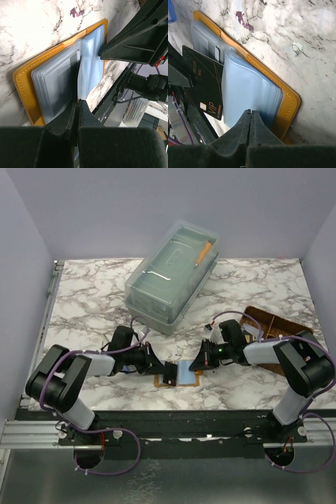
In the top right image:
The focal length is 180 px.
quick q: the light-blue sleeve located at (x=249, y=87) under 30cm from the cam? Yes or no?
=> Yes
quick q: the spot at pixel (x=284, y=121) under 30cm from the cam? Yes or no?
=> Yes
quick q: the spot at pixel (x=193, y=63) under 38cm from the cam? Yes or no?
=> Yes
